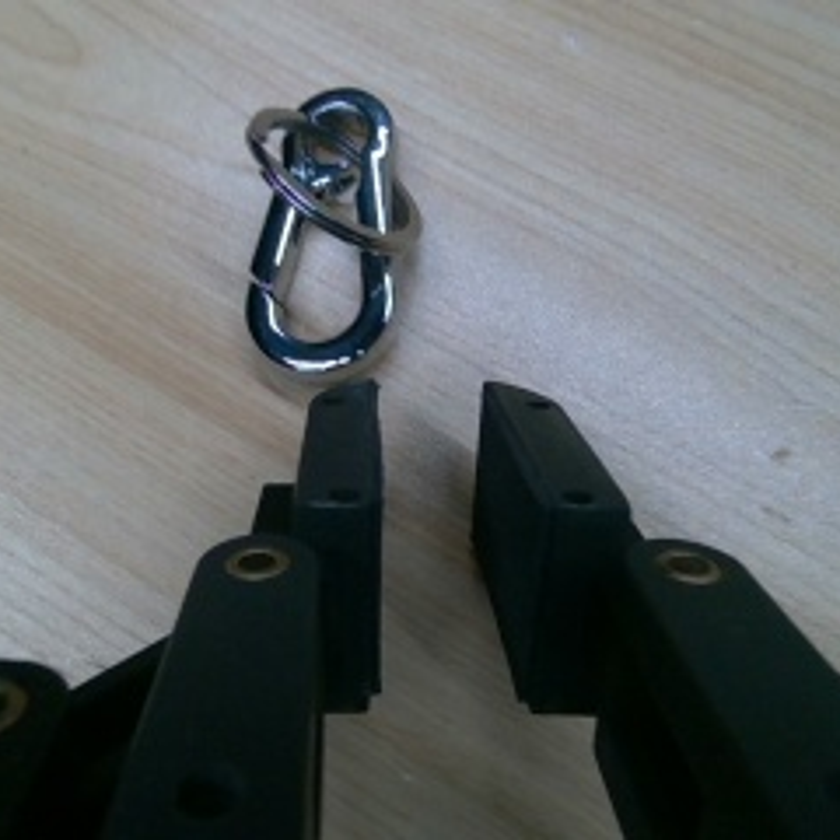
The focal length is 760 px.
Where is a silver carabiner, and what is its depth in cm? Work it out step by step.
Location: (309, 180)
Opposite edges: (264, 234), (418, 234)
Size in pixels = 418 - 264 = 154 px
Physical size ~ 2.4 cm
Distance from the camera = focal length * physical size / size in pixels = 760 * 2.4 / 154 = 11.8 cm
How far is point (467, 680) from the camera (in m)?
0.104
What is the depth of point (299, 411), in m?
0.116
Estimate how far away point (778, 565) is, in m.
0.108
